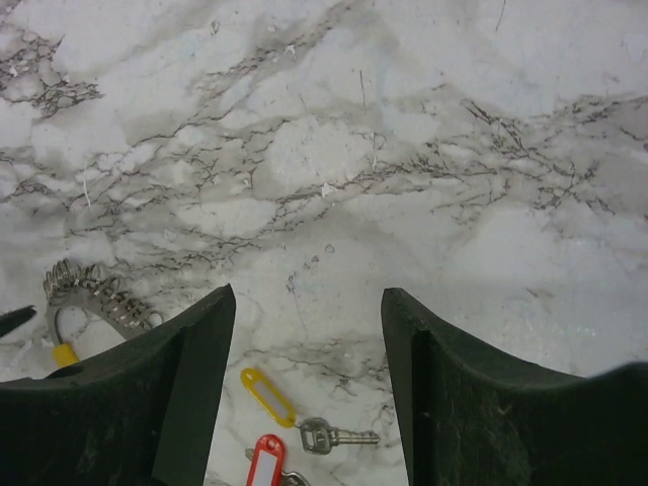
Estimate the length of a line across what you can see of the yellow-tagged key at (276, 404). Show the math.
Actual size ≈ 4.9 cm
Endpoints: (245, 370), (295, 425)
Size in the image = √((295 - 245)² + (425 - 370)²) = 74 px
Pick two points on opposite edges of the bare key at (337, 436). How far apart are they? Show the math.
Actual size ≈ 5.3 cm
Endpoints: (301, 436), (378, 436)
Size in the image = 378 - 301 = 77 px
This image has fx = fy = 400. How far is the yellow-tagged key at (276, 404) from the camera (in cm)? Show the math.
Distance from the camera = focal length · actual size / size in the image = 400 · 4.9 / 74 = 26.5 cm
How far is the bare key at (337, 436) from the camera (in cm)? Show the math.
Distance from the camera = focal length · actual size / size in the image = 400 · 5.3 / 77 = 27.5 cm
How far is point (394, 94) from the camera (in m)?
0.233
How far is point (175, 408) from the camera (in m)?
0.088
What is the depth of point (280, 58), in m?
0.251
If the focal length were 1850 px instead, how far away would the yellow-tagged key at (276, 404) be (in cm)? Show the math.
Distance from the camera = focal length · actual size / size in the image = 1850 · 4.9 / 74 = 122.5 cm
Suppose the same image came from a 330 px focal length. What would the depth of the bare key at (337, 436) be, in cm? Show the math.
Distance from the camera = focal length · actual size / size in the image = 330 · 5.3 / 77 = 22.7 cm
